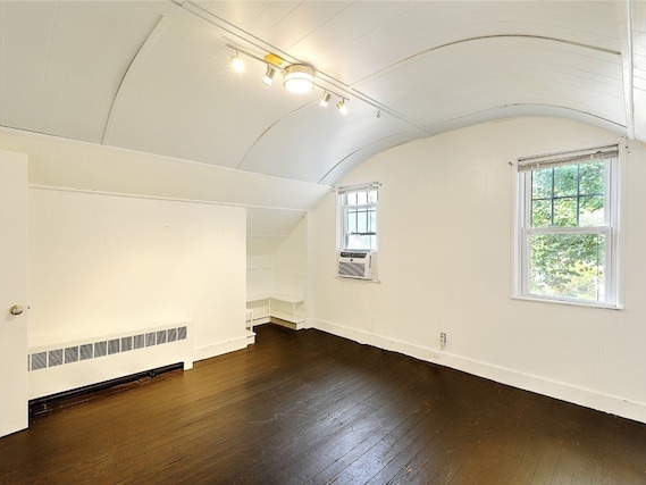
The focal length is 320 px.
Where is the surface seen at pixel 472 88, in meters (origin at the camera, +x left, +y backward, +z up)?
(-1.16, -2.51, 1.20)

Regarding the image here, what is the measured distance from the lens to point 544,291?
10.1 feet

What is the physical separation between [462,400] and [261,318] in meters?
3.33

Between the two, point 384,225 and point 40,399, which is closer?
point 40,399

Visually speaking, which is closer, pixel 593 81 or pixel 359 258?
pixel 593 81

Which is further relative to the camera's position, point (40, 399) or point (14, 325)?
point (40, 399)

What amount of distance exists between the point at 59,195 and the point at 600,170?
479 centimetres

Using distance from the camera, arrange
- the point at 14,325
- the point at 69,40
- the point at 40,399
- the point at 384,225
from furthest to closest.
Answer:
1. the point at 384,225
2. the point at 40,399
3. the point at 14,325
4. the point at 69,40

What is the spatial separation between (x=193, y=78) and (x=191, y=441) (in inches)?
99.8

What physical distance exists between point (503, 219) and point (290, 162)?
7.64 ft

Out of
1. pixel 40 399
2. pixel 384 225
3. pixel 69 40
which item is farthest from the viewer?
pixel 384 225

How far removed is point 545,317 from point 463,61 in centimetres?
236

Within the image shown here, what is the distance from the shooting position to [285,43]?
6.27 ft

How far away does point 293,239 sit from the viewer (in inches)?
205

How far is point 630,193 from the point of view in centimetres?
259

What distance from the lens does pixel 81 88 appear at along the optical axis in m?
2.09

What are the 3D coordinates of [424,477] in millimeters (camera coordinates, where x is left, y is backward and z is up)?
(-602, -1925, -1404)

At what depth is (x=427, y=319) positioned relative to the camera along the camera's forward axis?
3774 mm

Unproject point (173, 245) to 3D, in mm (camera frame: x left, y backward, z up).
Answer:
(1709, -3608, -39)

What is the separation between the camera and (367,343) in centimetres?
436

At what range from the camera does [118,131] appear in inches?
99.3

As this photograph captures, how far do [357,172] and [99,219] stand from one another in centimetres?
308

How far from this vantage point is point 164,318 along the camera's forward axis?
353cm
